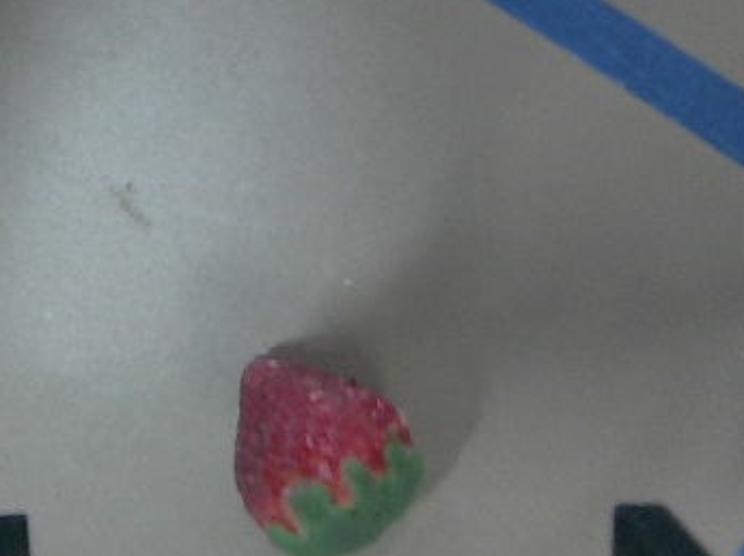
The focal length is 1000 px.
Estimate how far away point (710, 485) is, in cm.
17.2
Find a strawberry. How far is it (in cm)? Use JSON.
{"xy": [331, 466], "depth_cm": 15.9}
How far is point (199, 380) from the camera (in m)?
0.193
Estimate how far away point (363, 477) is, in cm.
15.9
